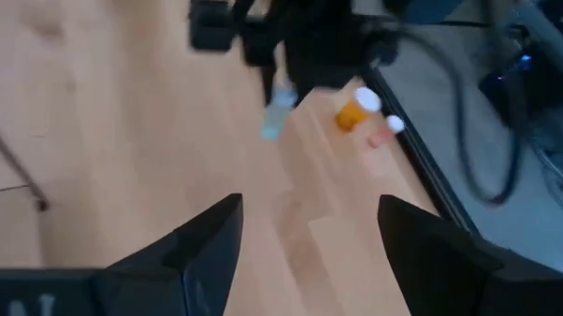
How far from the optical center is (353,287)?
15.12 inches

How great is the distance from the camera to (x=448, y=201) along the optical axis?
0.499 m

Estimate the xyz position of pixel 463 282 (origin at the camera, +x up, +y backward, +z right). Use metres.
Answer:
(-0.027, -0.064, 0.039)

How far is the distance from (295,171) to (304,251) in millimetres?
113

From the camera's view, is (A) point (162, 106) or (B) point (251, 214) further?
(A) point (162, 106)

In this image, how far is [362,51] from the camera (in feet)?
0.656

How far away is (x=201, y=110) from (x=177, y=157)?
82 millimetres

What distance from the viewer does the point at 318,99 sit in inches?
20.64

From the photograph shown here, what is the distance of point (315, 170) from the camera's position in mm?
450

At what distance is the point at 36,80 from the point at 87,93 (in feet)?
0.178

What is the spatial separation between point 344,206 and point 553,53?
2.631 metres

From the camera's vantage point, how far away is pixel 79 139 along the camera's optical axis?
0.346m

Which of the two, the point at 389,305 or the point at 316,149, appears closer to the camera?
the point at 389,305

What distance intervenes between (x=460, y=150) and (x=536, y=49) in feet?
3.368

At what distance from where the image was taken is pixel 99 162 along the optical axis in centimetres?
34.3

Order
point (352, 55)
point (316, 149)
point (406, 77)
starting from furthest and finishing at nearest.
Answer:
point (406, 77) > point (316, 149) > point (352, 55)

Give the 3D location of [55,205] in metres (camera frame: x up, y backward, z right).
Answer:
(-0.048, -0.307, -0.229)

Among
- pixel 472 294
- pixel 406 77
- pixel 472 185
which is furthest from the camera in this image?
pixel 406 77

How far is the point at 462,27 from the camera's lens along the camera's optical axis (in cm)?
299.1

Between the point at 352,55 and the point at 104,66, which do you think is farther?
the point at 104,66

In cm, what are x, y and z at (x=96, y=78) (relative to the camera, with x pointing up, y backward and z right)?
(10.3, -39.0, -23.7)

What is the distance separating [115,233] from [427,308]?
0.320m

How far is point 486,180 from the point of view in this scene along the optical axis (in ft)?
6.492
